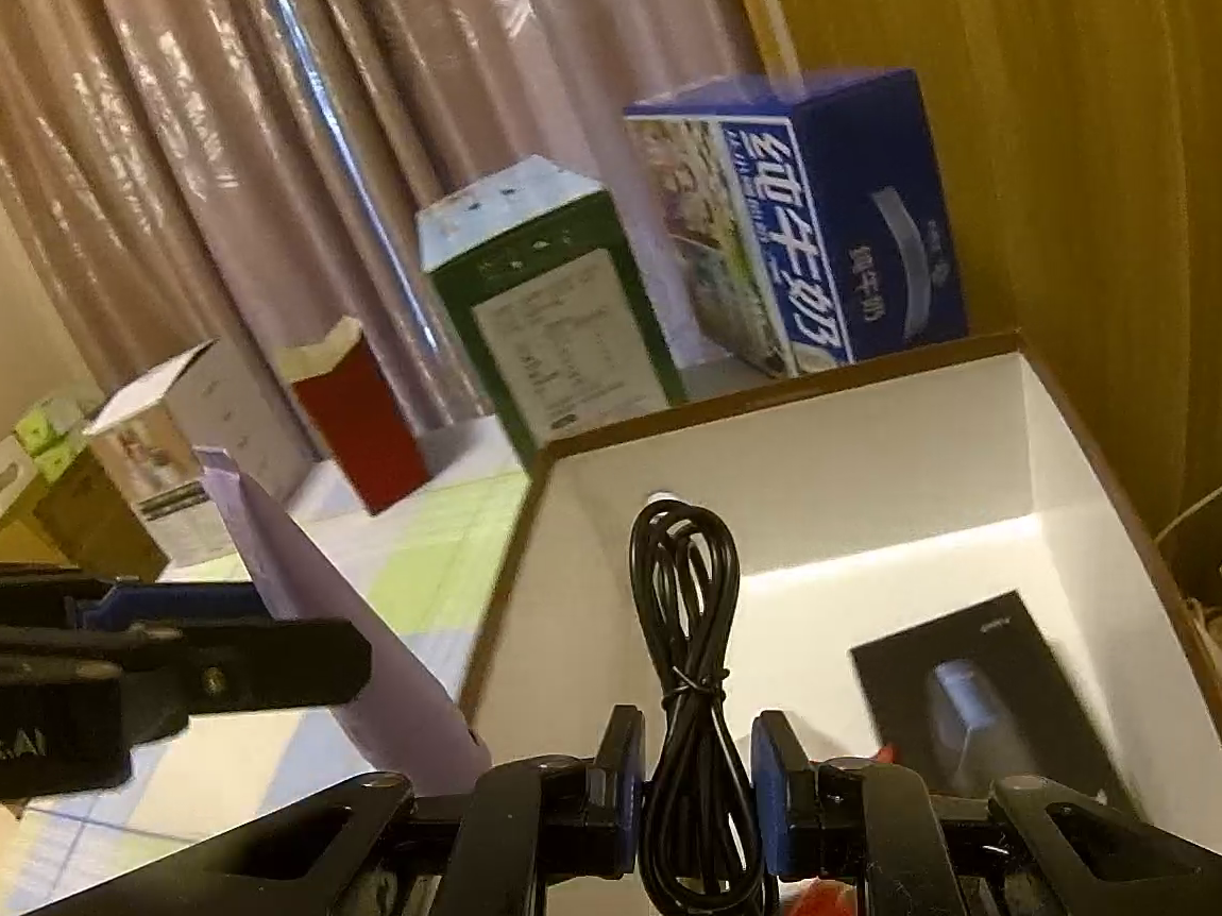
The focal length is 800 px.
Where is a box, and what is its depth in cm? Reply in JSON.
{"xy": [525, 255], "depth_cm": 46.0}
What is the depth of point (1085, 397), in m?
0.654
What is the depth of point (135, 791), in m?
0.479
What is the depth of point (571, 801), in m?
0.093
